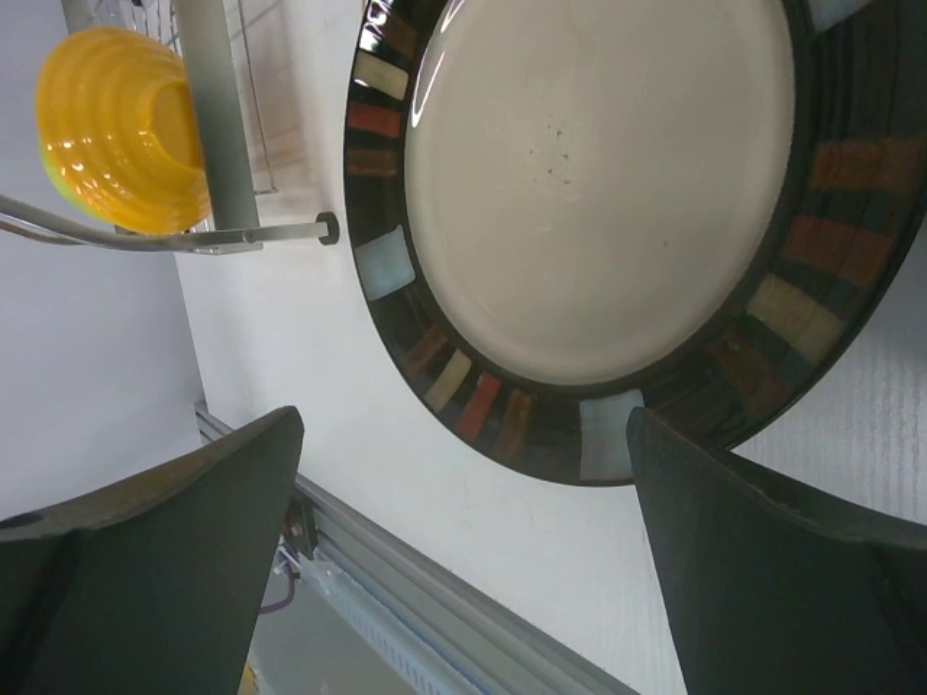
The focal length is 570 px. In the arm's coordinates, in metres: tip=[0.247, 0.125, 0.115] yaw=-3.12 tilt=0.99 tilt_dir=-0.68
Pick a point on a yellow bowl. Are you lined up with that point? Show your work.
Yellow bowl: pixel (116, 132)
Spot straight below the gripper: (611, 367)
Offset right in the picture ≈ -0.293 m
Offset up in the picture ≈ 0.086 m
Picture right, in the arm's axes = (cos(yaw), sin(yaw)) = (cos(-3.12), sin(-3.12)) = (-1.000, -0.022)
Picture up, in the arm's axes = (-sin(yaw), cos(yaw)) = (0.022, -1.000)
Move = offset right × picture right + offset up × picture up = -0.293 × (-1.000, -0.022) + 0.086 × (0.022, -1.000) = (0.295, -0.080) m
Goal = tip + move = (0.247, 0.125) + (0.295, -0.080) = (0.542, 0.045) m
Length of the move = √(0.295² + (-0.080)²) = 0.306 m
Lined up (within 0.02 m)? 0.306 ≥ 0.02, so no
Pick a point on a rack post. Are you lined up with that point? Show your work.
Rack post: pixel (215, 116)
Spot straight below the gripper: (611, 367)
Offset right in the picture ≈ -0.289 m
Offset up in the picture ≈ 0.097 m
Picture right, in the arm's axes = (cos(yaw), sin(yaw)) = (cos(-3.12), sin(-3.12)) = (-1.000, -0.022)
Picture up, in the arm's axes = (-sin(yaw), cos(yaw)) = (0.022, -1.000)
Move = offset right × picture right + offset up × picture up = -0.289 × (-1.000, -0.022) + 0.097 × (0.022, -1.000) = (0.291, -0.091) m
Goal = tip + move = (0.247, 0.125) + (0.291, -0.091) = (0.538, 0.034) m
Length of the move = √(0.291² + (-0.091)²) = 0.305 m
Lined up (within 0.02 m)? 0.305 ≥ 0.02, so no
